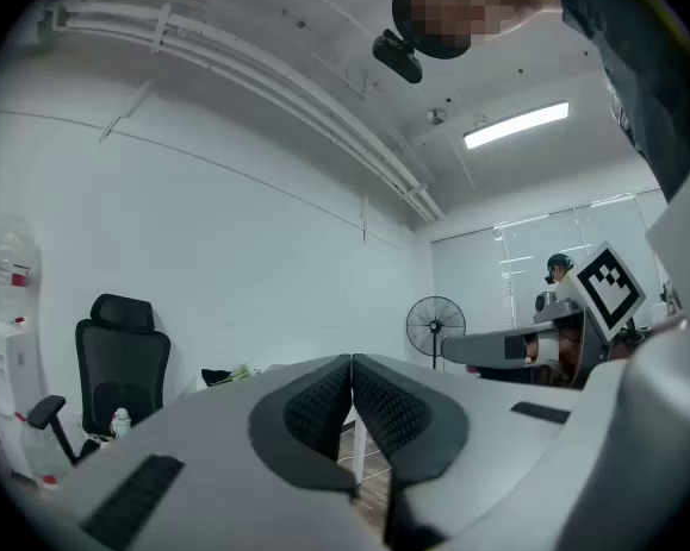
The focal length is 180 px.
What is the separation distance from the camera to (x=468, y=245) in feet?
7.56

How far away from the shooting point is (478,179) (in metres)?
2.17

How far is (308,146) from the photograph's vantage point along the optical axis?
64.46 inches

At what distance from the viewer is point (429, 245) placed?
2793 mm

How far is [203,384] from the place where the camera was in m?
0.71

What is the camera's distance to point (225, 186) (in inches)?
42.18

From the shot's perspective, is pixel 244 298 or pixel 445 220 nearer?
pixel 244 298

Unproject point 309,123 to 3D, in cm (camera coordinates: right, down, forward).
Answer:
(-30.5, -126.9, 120.6)

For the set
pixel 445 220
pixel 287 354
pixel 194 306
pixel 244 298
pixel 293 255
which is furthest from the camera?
pixel 445 220

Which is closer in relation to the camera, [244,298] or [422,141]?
[244,298]

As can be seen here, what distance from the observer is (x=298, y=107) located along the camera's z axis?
110.0cm

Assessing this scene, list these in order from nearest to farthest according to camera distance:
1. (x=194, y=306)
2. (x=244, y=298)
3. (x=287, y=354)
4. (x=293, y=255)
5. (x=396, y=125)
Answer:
(x=194, y=306)
(x=244, y=298)
(x=287, y=354)
(x=293, y=255)
(x=396, y=125)

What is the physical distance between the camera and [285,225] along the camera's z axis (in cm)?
137.7

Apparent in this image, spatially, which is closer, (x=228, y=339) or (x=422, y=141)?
(x=228, y=339)

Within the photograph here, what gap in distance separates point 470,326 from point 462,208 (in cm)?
176.9

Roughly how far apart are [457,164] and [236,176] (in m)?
2.87

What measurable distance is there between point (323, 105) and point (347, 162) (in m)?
0.97

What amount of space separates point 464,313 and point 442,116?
2.48 meters

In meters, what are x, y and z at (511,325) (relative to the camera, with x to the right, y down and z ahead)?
(2.061, 0.645, 1.712)

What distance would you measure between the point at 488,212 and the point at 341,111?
2.34m

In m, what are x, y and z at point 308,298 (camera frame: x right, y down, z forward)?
(-0.298, 0.184, 1.432)

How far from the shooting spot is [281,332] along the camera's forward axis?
1.25m

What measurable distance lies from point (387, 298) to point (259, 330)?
149.0cm
